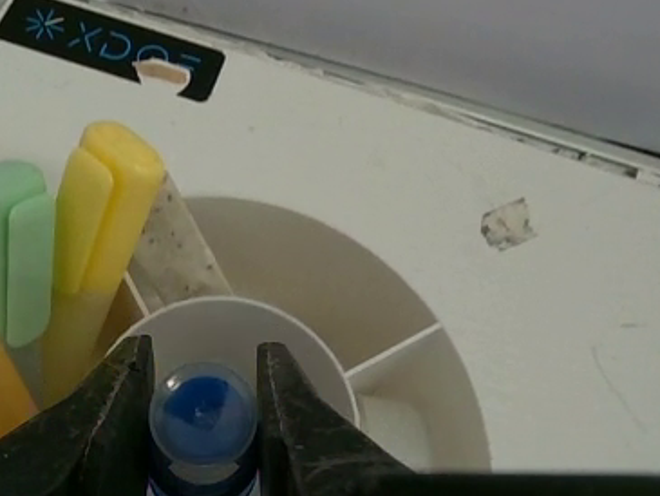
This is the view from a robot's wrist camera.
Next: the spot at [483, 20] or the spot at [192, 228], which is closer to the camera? The spot at [192, 228].
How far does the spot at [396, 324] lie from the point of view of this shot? 209 millimetres.
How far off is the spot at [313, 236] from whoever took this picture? 211 millimetres.
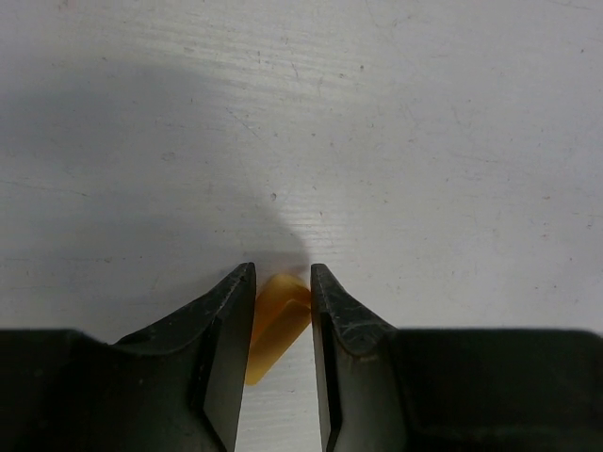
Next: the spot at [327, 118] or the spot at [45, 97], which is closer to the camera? The spot at [45, 97].
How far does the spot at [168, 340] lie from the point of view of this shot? 73 millimetres.
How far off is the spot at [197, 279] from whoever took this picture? 145 millimetres.
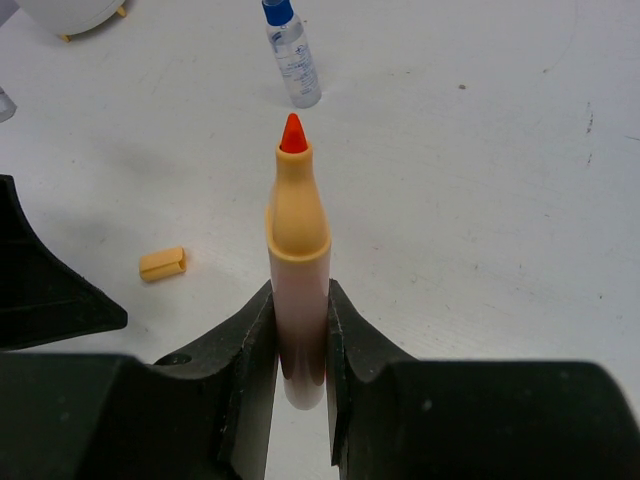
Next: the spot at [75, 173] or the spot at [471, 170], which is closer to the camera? The spot at [471, 170].
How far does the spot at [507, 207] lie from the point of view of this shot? 307 millimetres.
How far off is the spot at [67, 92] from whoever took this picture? 499 millimetres.
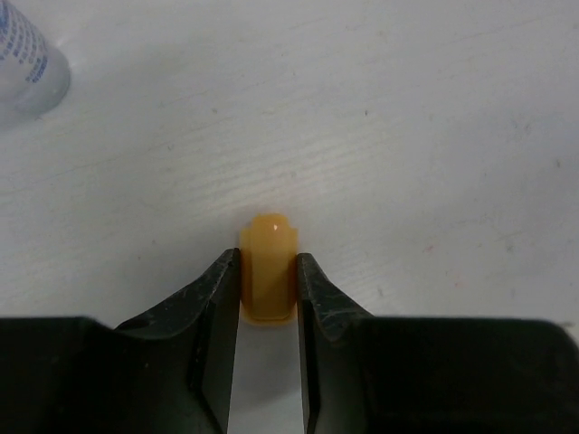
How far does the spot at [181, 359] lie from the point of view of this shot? 61 millimetres.
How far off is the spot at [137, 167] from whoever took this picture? 149 millimetres.
